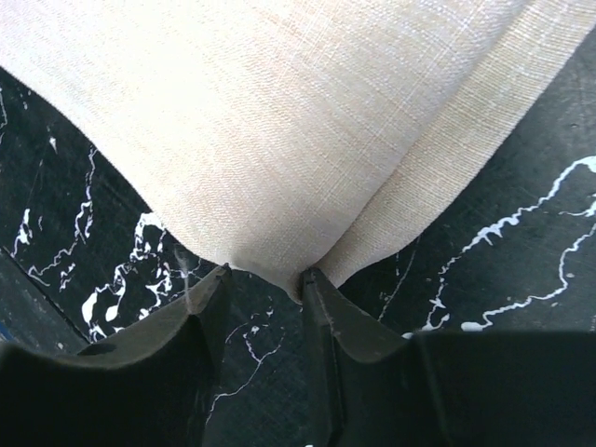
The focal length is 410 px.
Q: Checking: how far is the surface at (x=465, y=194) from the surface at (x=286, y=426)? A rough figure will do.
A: The estimated distance from the surface at (x=286, y=426) to the surface at (x=465, y=194) is 139 mm.
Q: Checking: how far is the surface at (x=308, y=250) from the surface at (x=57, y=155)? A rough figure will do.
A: The estimated distance from the surface at (x=57, y=155) to the surface at (x=308, y=250) is 153 mm.
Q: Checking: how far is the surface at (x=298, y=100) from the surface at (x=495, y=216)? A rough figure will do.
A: The estimated distance from the surface at (x=495, y=216) to the surface at (x=298, y=100) is 77 mm.
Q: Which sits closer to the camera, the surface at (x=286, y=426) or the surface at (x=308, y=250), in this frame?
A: When the surface at (x=286, y=426) and the surface at (x=308, y=250) are compared by distance to the camera, the closer is the surface at (x=308, y=250).
